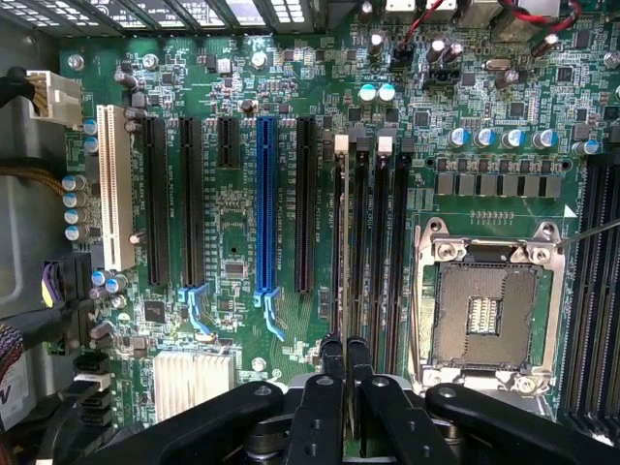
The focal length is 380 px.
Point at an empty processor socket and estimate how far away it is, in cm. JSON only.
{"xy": [484, 310], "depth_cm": 20.0}
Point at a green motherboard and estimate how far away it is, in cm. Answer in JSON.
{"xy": [232, 208], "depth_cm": 20.7}
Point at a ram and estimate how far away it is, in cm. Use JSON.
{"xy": [346, 252], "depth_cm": 19.7}
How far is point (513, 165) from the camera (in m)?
0.190
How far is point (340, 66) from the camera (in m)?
0.192
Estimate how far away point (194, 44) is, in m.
0.197
